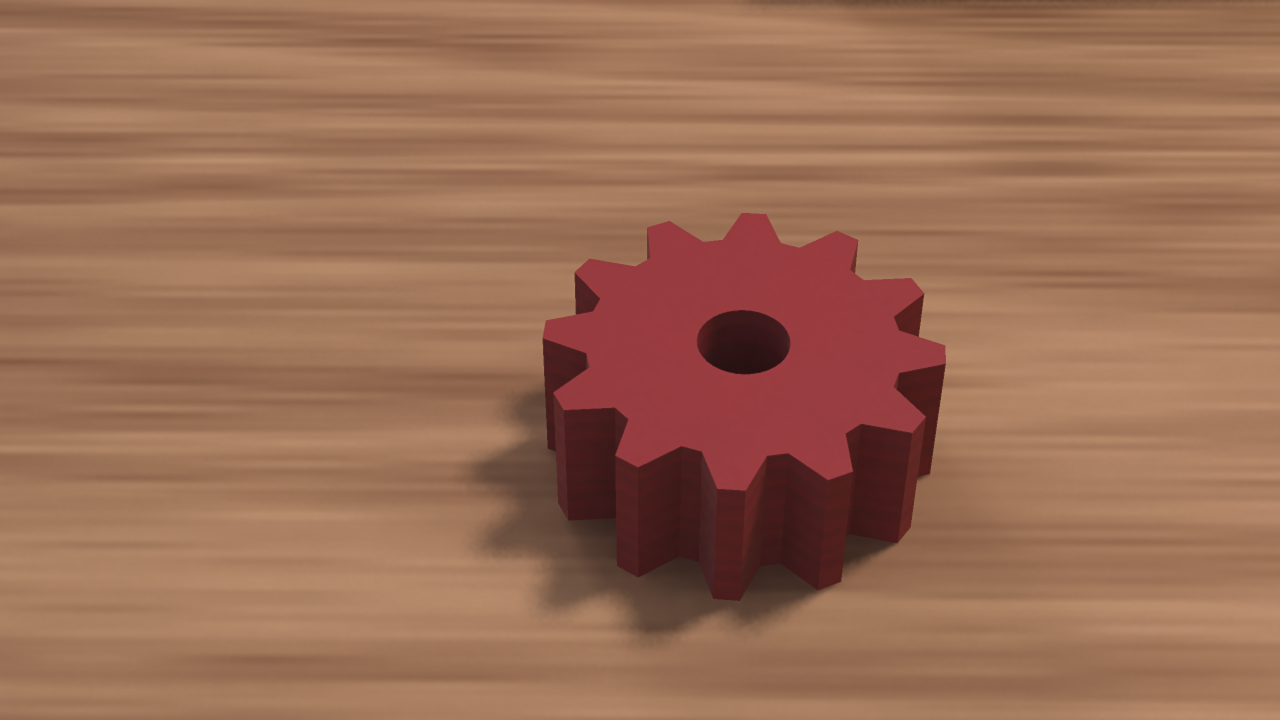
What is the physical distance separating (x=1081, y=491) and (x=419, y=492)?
0.092 meters

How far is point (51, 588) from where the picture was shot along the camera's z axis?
27.1 centimetres

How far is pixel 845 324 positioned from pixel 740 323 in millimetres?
15

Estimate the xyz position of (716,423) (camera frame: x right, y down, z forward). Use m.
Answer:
(0.010, 0.008, 0.263)

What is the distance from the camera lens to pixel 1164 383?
299 mm

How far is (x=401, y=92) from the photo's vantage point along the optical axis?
1.150 ft

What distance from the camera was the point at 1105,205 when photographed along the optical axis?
0.328 m

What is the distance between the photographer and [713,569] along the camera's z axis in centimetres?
26.6

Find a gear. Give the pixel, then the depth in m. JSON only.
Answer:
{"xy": [741, 435], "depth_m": 0.261}

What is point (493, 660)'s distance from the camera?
26.2 cm

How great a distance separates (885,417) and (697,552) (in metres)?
0.032

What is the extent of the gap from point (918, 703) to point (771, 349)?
54mm

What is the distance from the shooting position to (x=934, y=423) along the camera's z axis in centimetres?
27.8

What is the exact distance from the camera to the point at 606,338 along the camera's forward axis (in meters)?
0.274

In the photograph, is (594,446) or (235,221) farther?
(235,221)

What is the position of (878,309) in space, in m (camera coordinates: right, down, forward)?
(0.033, -0.007, 0.278)

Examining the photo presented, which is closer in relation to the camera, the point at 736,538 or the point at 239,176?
the point at 736,538
